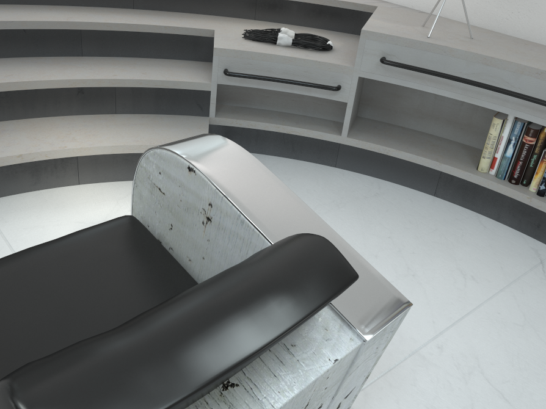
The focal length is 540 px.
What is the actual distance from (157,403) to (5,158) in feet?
5.84

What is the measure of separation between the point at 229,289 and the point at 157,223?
25.3 inches

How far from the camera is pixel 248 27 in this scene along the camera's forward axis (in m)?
2.91

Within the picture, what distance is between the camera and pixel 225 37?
266cm

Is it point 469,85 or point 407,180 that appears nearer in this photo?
point 469,85

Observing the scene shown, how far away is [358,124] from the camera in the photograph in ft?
9.19

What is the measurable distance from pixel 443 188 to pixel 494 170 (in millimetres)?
236

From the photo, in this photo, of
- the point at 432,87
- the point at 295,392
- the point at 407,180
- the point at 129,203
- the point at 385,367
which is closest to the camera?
the point at 295,392

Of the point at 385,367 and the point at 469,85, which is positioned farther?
the point at 469,85

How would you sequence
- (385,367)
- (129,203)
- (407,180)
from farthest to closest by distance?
(407,180) → (129,203) → (385,367)

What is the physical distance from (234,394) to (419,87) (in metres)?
1.92

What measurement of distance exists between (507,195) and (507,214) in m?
0.09

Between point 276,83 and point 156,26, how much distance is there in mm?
710

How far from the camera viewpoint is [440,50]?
229 cm

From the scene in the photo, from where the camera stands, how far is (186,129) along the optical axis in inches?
98.0

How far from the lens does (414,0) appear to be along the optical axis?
9.84ft

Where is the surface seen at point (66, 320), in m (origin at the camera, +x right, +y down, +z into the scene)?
(-0.40, 0.22, 1.07)

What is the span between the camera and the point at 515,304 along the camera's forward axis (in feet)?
6.34

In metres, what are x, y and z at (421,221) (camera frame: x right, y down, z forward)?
(0.64, 0.07, 2.36)

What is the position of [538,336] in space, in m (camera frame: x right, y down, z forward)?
(0.88, 0.43, 1.81)

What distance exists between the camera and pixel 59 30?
2.59 m

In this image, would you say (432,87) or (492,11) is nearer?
(432,87)

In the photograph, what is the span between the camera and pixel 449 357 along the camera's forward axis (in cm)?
167
